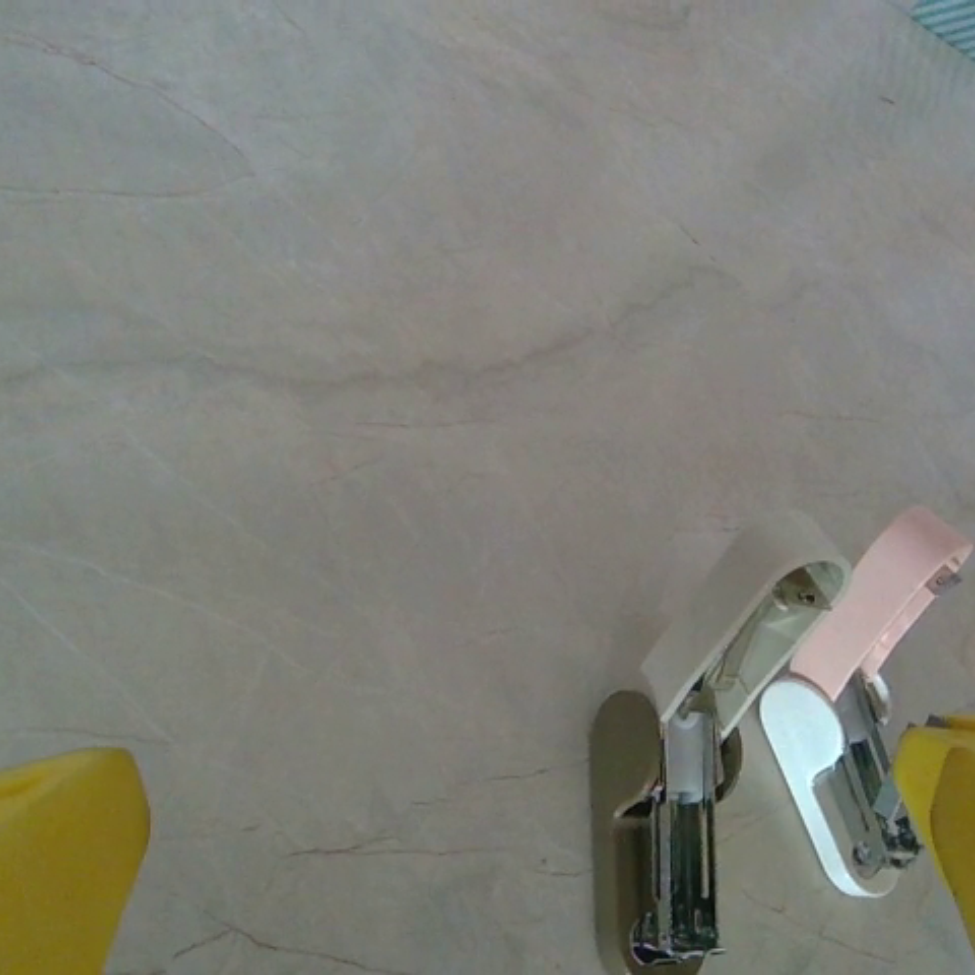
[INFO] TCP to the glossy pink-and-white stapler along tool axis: 9.7 cm
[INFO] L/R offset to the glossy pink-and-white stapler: 7.8 cm right
